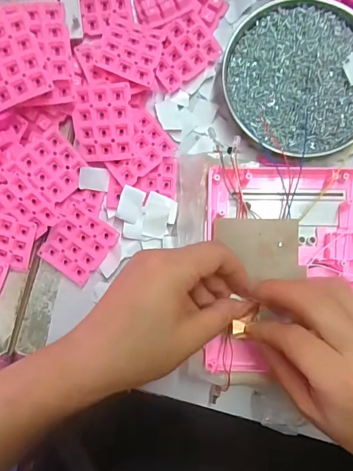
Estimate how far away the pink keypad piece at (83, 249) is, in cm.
34.0
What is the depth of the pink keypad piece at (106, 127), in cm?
32.3
